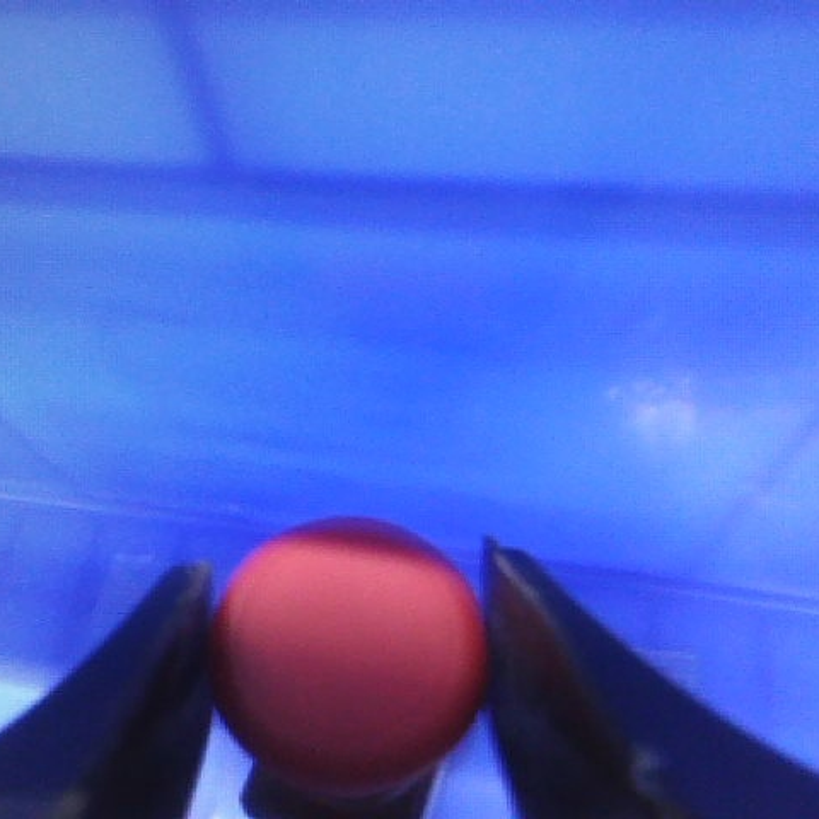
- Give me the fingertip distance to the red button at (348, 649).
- 1.2 cm in a straight line.
